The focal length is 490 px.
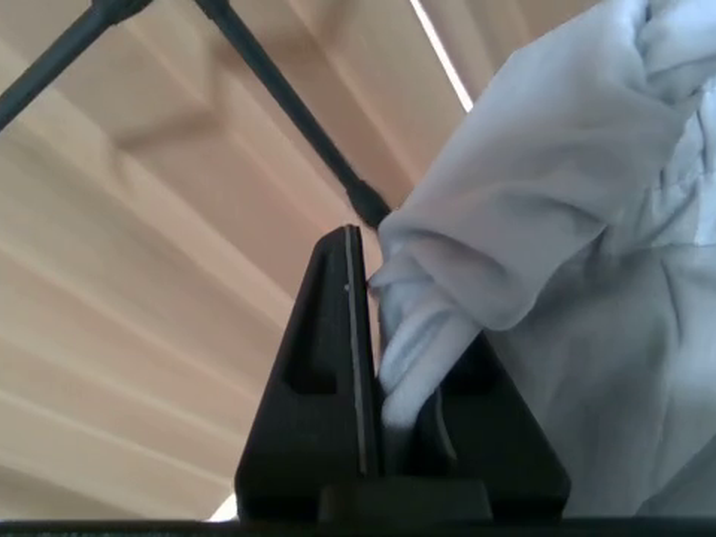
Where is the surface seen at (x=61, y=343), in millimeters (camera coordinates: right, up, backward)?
(-527, -135, -844)

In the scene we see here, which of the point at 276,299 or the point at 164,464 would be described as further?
the point at 164,464

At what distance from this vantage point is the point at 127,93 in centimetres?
59.5

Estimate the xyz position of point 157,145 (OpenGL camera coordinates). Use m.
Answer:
(-0.265, 0.163, -0.637)

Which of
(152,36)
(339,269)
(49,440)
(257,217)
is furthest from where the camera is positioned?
(49,440)

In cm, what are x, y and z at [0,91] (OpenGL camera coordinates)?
(-43.0, 21.3, -56.7)

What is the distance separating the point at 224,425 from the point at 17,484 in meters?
0.505

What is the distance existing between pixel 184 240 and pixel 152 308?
159 millimetres

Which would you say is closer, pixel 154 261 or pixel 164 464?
pixel 154 261

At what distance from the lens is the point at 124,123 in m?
0.606

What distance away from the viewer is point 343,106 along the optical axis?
68.9cm

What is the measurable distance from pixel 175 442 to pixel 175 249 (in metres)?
0.593

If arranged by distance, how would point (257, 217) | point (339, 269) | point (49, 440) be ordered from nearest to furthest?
1. point (339, 269)
2. point (257, 217)
3. point (49, 440)

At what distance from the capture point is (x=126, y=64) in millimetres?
582

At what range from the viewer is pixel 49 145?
2.024ft

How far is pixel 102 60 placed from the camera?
0.568 meters

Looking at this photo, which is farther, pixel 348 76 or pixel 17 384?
pixel 17 384

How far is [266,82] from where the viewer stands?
0.437 metres

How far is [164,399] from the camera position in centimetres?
100.6

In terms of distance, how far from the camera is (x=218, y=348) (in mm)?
936

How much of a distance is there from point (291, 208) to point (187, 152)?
18.2 centimetres

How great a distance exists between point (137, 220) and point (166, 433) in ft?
1.981

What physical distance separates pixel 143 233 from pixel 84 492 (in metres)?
0.892
